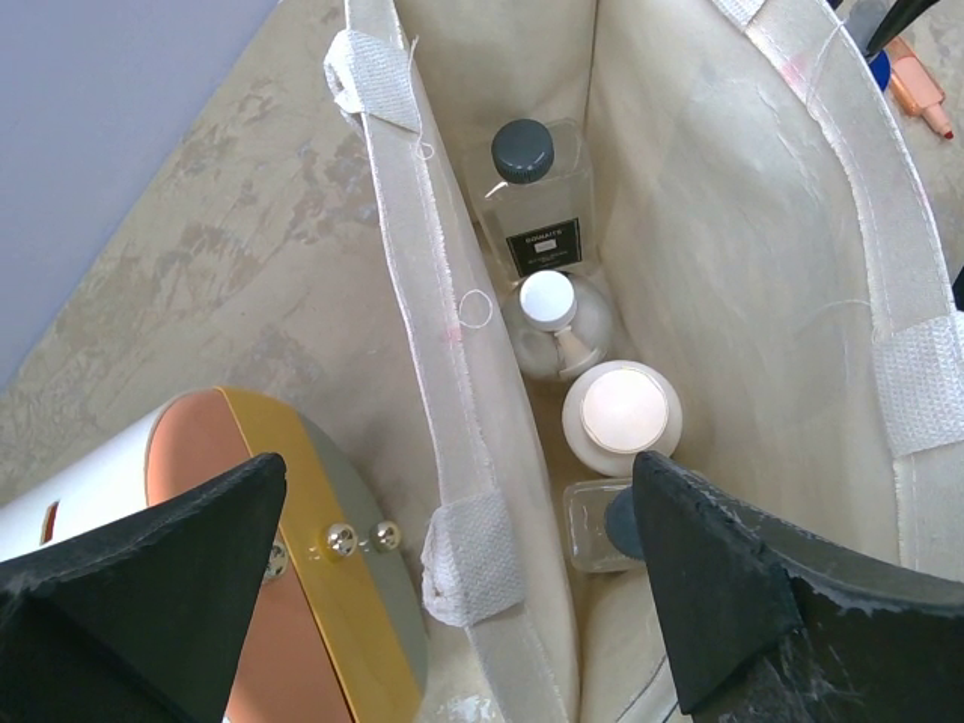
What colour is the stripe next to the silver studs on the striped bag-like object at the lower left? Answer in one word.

Yellow

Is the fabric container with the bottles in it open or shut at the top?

The fabric container is open at the top.

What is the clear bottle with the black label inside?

It is inside the beige fabric container.

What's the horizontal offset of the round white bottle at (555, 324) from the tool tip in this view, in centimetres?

4.6 cm right.

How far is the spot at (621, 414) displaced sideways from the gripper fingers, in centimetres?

8.0 cm right.

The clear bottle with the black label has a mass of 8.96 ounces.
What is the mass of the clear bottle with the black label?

The clear bottle with the black label has a mass of 8.96 ounces.

